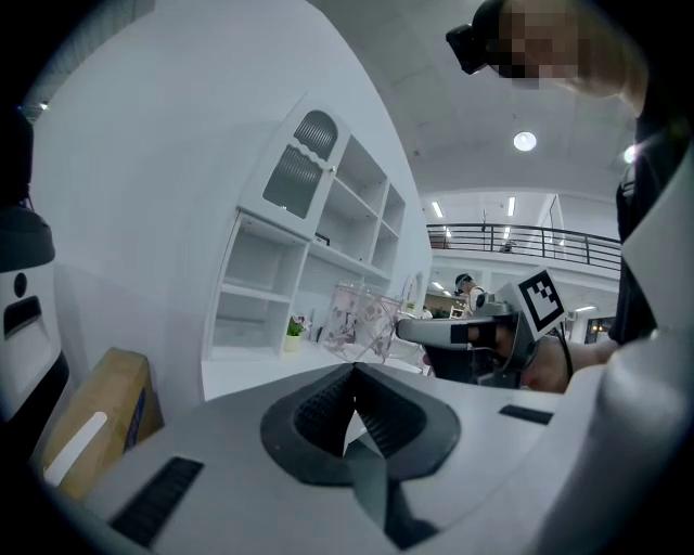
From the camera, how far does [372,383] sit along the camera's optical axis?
8.8cm

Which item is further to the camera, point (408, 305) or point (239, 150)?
point (408, 305)

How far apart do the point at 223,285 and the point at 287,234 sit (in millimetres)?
283

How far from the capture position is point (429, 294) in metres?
5.369

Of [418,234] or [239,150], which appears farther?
[418,234]

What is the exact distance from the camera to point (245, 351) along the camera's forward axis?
549 millimetres

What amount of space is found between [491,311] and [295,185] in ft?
2.171

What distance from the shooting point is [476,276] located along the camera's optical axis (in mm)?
3750

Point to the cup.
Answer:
(363, 321)

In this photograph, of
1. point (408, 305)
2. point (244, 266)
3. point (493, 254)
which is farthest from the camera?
point (493, 254)

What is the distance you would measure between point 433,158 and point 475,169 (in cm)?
135.8

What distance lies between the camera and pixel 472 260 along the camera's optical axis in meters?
3.807

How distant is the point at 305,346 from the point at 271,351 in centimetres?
22.4

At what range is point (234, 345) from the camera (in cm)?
55.5

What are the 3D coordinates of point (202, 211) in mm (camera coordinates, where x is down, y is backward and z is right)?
(-199, -368, -434)

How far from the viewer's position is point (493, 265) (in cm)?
339.9

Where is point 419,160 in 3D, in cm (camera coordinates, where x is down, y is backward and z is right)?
(-389.9, -446.9, 231.5)

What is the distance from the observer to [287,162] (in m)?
0.506
